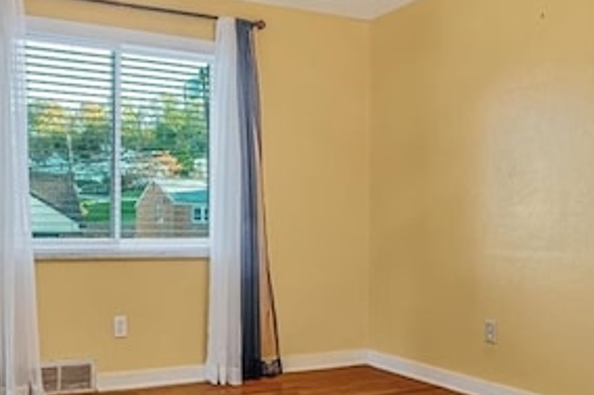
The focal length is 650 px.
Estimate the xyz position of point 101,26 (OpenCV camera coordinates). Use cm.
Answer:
(-119, -103, 388)

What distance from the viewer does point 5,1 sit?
355 cm

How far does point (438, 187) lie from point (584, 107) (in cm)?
108

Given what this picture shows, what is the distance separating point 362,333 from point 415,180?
119cm

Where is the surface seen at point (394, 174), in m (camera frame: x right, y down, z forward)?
(0.66, -0.15, 4.64)

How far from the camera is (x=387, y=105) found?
15.5 feet

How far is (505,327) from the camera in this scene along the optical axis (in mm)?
3766

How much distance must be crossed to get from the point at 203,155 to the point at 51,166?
3.25 feet

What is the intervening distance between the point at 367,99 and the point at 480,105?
3.46ft

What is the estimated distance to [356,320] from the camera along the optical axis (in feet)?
15.6

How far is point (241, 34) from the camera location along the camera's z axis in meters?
4.28

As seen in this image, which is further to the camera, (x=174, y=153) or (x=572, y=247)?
(x=174, y=153)

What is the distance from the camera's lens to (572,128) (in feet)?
11.4

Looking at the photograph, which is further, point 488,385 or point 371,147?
point 371,147

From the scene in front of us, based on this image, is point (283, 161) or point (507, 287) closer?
point (507, 287)

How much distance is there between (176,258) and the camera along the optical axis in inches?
160

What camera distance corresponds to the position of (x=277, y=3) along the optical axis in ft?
14.8

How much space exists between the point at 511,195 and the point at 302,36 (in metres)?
1.82

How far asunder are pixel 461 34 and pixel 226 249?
1956mm

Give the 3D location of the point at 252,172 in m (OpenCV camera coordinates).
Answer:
(-0.30, -0.16, 4.19)

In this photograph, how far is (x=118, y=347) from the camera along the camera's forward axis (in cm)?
383
